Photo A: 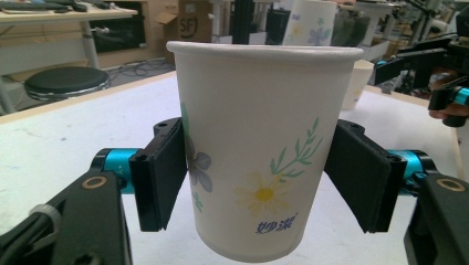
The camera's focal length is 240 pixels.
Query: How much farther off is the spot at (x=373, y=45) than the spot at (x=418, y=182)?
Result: I'd say 241.4 cm.
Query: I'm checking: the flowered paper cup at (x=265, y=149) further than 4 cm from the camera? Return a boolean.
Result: true
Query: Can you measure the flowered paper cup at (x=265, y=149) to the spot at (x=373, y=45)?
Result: Around 295.0 cm.
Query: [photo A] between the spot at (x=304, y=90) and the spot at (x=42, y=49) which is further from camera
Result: The spot at (x=42, y=49) sits farther back.
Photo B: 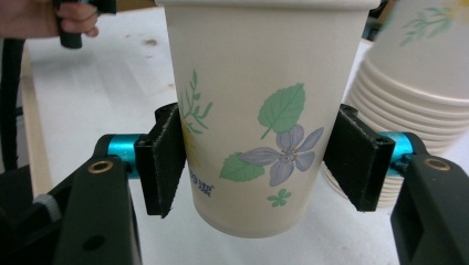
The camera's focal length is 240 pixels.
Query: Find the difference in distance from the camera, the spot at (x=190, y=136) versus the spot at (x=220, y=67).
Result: 2.1 cm behind.
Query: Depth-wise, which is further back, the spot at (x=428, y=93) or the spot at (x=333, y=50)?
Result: The spot at (x=428, y=93) sits farther back.
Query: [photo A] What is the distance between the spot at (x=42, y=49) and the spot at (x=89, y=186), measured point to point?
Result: 198.3 cm or so.
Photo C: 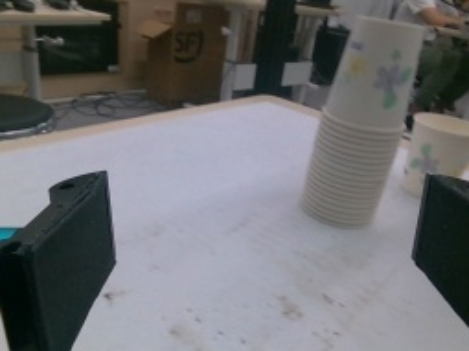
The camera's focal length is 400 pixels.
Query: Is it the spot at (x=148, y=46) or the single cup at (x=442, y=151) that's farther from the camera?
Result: The farther one is the spot at (x=148, y=46).
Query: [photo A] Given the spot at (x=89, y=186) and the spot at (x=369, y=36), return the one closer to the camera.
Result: The closer one is the spot at (x=89, y=186).
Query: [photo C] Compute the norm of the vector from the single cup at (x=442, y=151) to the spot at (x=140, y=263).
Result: Looks like 31.7 cm.
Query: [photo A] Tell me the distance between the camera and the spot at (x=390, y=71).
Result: The spot at (x=390, y=71) sits about 29.5 cm away.
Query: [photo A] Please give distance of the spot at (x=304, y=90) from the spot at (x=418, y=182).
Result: roughly 4.3 cm
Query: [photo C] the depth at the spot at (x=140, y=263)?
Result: Approximately 27.9 cm.
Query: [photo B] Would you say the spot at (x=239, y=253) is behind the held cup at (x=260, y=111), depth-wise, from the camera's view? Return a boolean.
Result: true
